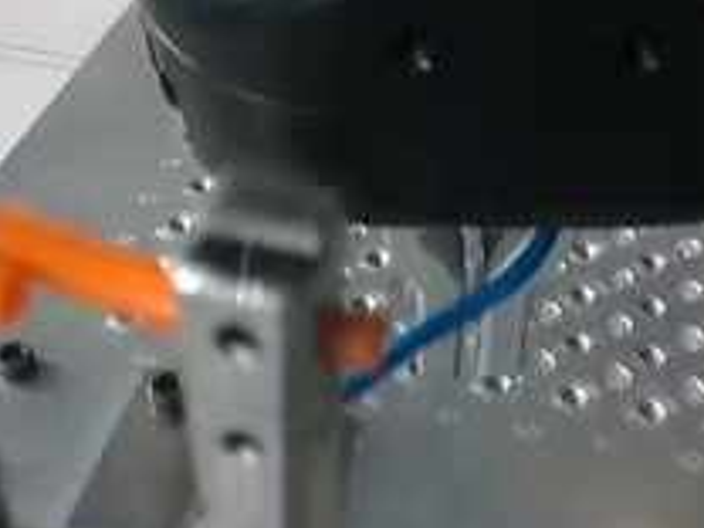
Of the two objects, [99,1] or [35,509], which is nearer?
[35,509]

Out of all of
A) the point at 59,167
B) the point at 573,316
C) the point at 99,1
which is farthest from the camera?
the point at 99,1

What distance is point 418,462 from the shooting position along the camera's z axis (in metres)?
0.242

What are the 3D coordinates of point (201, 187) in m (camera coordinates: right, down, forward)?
(-0.046, -0.023, 0.319)

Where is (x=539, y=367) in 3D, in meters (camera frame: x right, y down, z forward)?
(0.049, 0.027, 0.266)

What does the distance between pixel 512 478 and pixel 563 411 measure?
26mm

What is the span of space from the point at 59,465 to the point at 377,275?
10.1 centimetres

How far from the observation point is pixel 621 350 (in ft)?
0.891

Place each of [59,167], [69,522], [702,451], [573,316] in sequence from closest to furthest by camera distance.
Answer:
[69,522]
[702,451]
[573,316]
[59,167]

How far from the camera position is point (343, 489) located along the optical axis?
235 millimetres

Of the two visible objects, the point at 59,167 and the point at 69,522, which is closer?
the point at 69,522

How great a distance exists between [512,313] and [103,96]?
16.1 cm

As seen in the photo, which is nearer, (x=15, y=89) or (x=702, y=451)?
(x=702, y=451)

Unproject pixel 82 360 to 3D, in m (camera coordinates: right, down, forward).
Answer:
(-0.067, 0.024, 0.260)

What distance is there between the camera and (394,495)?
234 millimetres

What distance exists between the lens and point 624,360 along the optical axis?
0.882ft

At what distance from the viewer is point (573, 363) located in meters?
0.267

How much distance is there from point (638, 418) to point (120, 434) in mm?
126

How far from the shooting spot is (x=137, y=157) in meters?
0.326

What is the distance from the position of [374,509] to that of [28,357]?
9.3 centimetres

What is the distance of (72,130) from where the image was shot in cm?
33.6

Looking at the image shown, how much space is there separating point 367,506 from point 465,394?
0.042 metres

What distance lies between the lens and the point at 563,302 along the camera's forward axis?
0.933ft
